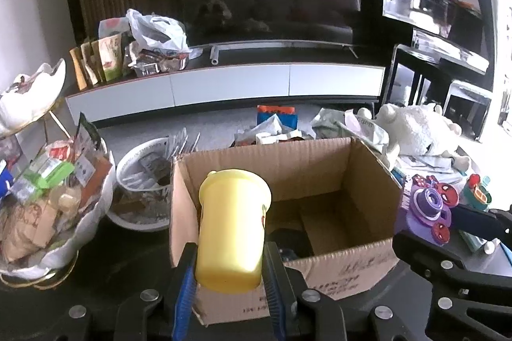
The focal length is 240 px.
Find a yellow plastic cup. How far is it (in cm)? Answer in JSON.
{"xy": [234, 198], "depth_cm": 11.9}
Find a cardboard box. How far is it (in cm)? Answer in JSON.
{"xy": [330, 189], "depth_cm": 30.2}
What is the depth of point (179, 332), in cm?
6.7
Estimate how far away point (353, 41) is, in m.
1.30
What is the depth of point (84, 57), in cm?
105.7
